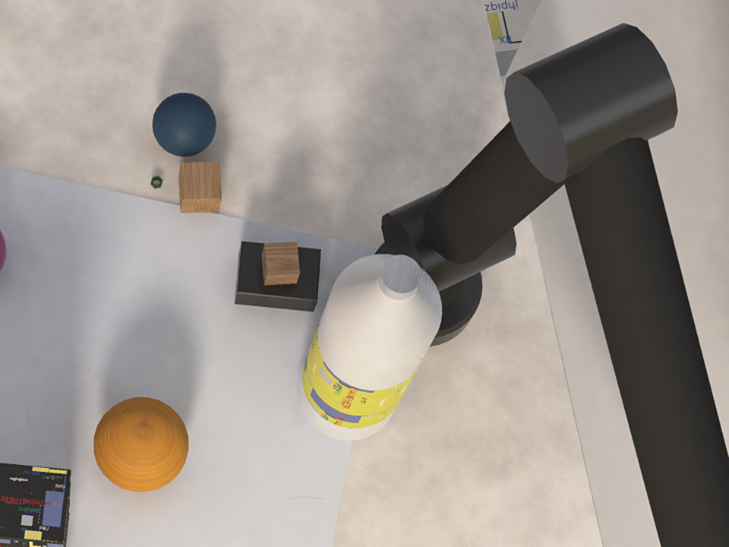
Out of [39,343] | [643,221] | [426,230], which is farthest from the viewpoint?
[39,343]

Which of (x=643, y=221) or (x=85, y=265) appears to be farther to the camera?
(x=85, y=265)

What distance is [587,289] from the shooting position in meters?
2.193

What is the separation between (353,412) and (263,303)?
15.6cm

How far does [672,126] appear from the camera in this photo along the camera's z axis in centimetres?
141.3

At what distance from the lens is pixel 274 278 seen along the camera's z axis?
185.9 centimetres

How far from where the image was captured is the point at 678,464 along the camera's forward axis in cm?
144.2

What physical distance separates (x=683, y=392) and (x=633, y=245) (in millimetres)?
107

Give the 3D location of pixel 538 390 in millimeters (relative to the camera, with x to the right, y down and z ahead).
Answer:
(154, 103, 1911)

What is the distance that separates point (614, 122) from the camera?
1380 millimetres

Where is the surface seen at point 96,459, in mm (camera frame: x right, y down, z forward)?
(-222, 154, 1792)

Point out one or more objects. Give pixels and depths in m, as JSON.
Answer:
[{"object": "cube", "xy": [200, 187], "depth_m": 1.892}]

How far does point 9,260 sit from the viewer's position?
1883 millimetres

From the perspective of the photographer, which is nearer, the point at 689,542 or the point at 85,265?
the point at 689,542

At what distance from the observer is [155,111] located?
6.277 ft

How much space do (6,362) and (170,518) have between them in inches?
7.68

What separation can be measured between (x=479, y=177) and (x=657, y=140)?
1.280 feet

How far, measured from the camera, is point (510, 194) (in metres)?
1.545
